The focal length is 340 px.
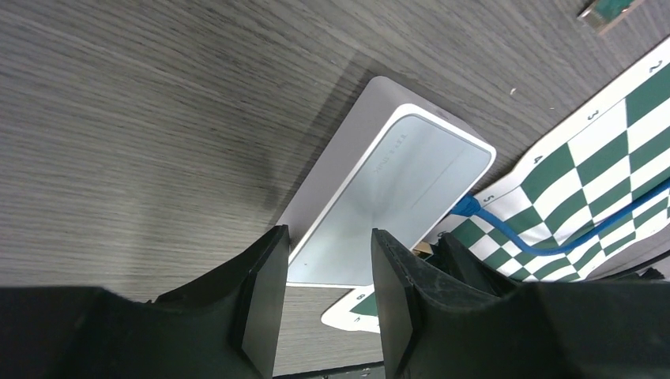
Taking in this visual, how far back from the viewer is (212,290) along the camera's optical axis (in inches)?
3.00

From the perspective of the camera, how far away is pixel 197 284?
8.2 cm

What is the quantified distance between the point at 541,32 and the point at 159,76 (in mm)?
150

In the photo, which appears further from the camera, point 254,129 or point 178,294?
point 254,129

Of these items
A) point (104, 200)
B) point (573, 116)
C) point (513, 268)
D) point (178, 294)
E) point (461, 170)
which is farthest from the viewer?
point (513, 268)

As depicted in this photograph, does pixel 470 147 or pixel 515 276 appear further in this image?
pixel 515 276

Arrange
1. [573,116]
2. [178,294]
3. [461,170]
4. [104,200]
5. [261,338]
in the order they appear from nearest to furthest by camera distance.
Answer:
[178,294] → [261,338] → [104,200] → [461,170] → [573,116]

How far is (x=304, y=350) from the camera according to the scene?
28.4 cm

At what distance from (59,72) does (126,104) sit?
0.69 inches

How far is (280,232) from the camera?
0.131 meters

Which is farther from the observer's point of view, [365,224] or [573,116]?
[573,116]

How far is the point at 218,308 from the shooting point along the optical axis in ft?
0.193

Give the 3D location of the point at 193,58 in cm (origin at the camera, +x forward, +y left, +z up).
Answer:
(10.3, 4.3, 4.0)

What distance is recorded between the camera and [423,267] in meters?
0.095

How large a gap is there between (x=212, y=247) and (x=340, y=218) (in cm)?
6.5

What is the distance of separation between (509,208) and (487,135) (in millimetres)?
82

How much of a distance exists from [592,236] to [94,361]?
394 millimetres

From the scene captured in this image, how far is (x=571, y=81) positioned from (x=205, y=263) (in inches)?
8.08

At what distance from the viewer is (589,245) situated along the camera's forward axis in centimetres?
35.4

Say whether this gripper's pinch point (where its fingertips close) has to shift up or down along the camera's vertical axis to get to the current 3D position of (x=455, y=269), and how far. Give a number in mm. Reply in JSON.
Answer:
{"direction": "down", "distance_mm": 28}

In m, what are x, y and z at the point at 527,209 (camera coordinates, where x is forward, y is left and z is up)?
(0.248, -0.141, -0.014)

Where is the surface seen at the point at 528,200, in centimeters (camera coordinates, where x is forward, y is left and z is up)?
(23.8, -13.5, -0.7)

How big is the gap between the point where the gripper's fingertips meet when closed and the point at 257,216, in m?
0.035

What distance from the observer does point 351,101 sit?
13.4 cm

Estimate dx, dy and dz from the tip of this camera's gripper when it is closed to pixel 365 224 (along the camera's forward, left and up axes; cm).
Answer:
(0.4, -1.7, 0.3)

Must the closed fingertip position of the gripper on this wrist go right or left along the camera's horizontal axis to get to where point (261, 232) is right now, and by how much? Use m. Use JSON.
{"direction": "left", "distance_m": 0.033}

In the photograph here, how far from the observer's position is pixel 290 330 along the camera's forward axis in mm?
249
